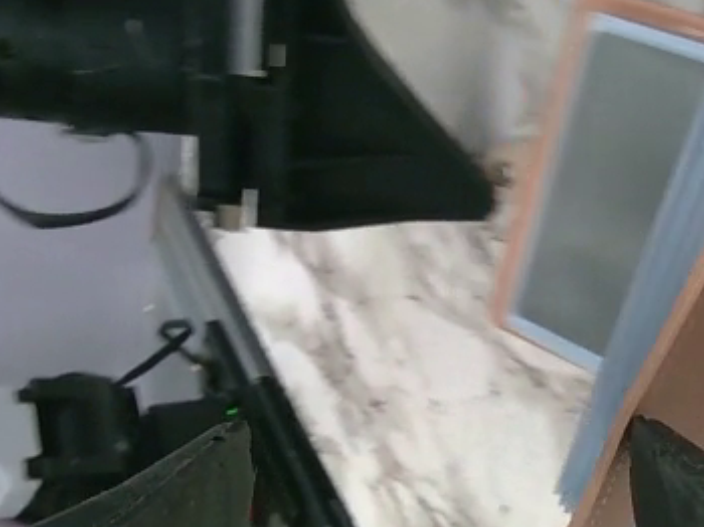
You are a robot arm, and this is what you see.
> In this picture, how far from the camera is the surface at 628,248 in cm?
approx. 21 cm
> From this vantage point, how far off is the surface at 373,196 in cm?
approx. 28 cm
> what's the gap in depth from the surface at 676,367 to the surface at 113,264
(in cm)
approx. 65 cm
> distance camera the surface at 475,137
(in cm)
approx. 31 cm
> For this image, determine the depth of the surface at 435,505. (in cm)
approx. 35 cm
